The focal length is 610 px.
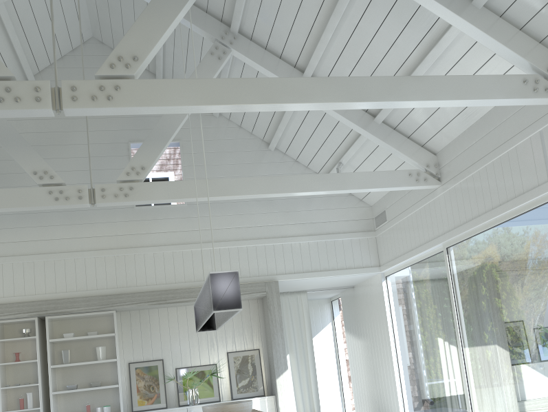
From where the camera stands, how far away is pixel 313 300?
1215 centimetres

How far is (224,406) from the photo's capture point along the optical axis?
14.1 ft

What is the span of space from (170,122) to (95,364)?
383 centimetres

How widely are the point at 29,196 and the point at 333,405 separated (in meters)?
7.60

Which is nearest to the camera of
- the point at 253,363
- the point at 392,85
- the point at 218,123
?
the point at 392,85

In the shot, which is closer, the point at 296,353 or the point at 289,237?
the point at 289,237

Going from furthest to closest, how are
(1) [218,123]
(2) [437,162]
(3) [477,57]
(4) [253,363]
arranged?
(1) [218,123] → (4) [253,363] → (2) [437,162] → (3) [477,57]

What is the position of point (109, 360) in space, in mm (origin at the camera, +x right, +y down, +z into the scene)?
(-2284, 2137, 8247)

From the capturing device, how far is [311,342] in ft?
33.2

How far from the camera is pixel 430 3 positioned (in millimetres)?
5156

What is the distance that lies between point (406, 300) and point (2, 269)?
5642 millimetres

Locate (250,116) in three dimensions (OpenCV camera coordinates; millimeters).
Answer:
(-339, -1290, 9043)

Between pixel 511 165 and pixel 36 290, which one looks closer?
pixel 511 165

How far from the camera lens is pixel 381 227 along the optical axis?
30.0ft

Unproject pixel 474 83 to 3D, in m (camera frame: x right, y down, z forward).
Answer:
(1.60, -0.96, 4.97)

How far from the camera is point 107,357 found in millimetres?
8669

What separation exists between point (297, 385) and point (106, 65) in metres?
6.91

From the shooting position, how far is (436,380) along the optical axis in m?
7.73

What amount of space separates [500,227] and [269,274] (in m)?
3.75

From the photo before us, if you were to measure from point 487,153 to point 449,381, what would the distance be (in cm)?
292

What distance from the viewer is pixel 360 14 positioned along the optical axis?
6071 millimetres

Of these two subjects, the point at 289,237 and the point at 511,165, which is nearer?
the point at 511,165

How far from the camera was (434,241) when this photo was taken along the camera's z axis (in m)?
7.49
